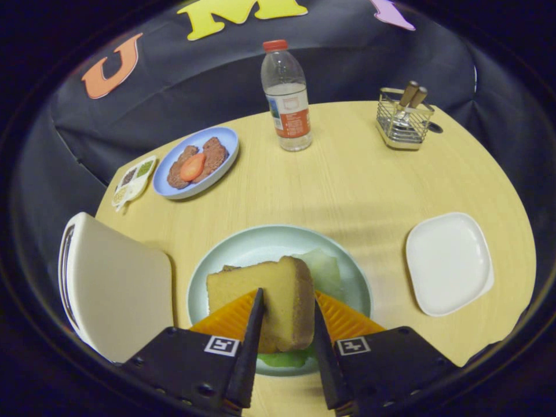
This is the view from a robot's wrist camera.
### Estimate how far the spot at pixel 352,88 lies from the spot at pixel 365,165 in the physical scene. Answer in centimeters. Reply in plain English.
The straight-line distance between the spot at pixel 365,165 and the spot at pixel 352,88 is 43.2cm.

### Estimate how far the spot at pixel 402,105 lies from the spot at pixel 434,248 in the physical scene. Answer in centimeters. Reply in plain English.
The straight-line distance between the spot at pixel 434,248 and the spot at pixel 402,105 is 23.5cm.

### Estimate how far the spot at pixel 295,343 lies from the spot at pixel 416,284 in the physical scene. Answer in centimeters. Reply in plain English.
The straight-line distance between the spot at pixel 416,284 and the spot at pixel 295,343 is 15.7cm.

### Depth estimate for the spot at pixel 352,88, please. Answer in centimeters. Reply in plain English.
The scene depth at the spot at pixel 352,88 is 45.6cm.

